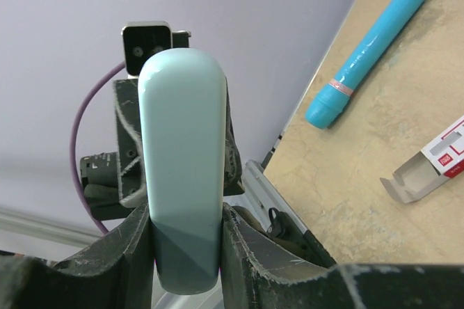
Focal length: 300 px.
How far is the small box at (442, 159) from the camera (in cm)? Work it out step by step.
True size ≈ 3.9 cm
Opposite edges: (429, 142), (455, 176)
Size in pixels = √((455 − 429)² + (176 − 142)²) = 43 px
Distance = focal length × true size / size in pixels = 300 × 3.9 / 43 = 27.2 cm
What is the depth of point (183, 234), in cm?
11.6
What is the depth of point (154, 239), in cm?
11.8
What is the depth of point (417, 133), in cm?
33.3
